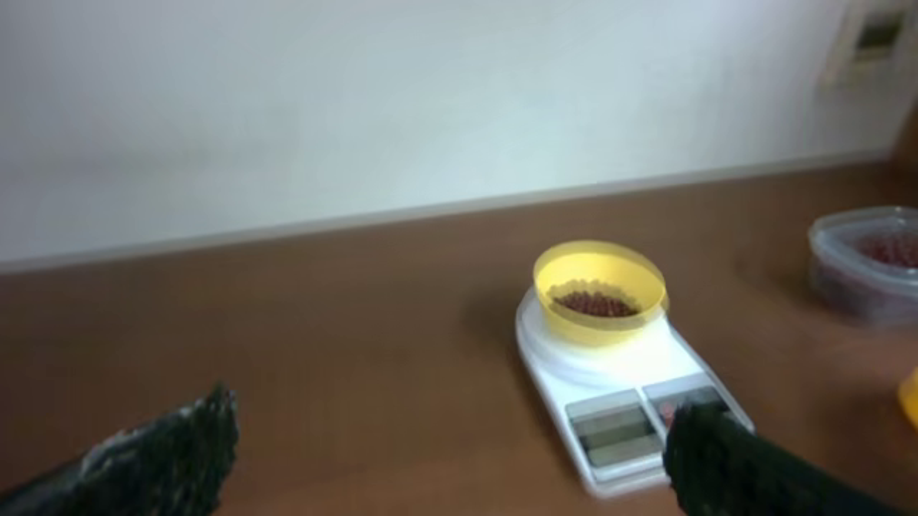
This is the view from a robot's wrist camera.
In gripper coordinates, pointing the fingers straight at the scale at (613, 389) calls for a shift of 0.136 meters to the right and 0.212 meters down.
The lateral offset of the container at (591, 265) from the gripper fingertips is 0.137 meters to the right.
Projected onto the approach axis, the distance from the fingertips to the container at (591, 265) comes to 0.361 meters.
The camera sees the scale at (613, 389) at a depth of 0.410 meters.
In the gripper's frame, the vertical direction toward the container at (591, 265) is down.
